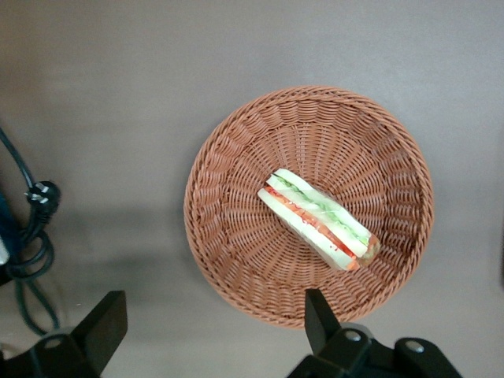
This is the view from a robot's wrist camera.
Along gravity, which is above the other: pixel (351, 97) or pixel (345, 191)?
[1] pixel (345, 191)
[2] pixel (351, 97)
[2] pixel (351, 97)
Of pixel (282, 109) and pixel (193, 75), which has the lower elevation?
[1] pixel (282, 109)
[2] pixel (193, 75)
[2] pixel (193, 75)
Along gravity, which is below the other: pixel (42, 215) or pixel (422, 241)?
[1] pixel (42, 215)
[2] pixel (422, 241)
[1] pixel (42, 215)
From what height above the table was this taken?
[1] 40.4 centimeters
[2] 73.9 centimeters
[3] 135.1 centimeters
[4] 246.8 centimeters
[1] 40.4 centimeters
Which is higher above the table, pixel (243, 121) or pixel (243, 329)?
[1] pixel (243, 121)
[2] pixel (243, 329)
[1] pixel (243, 121)
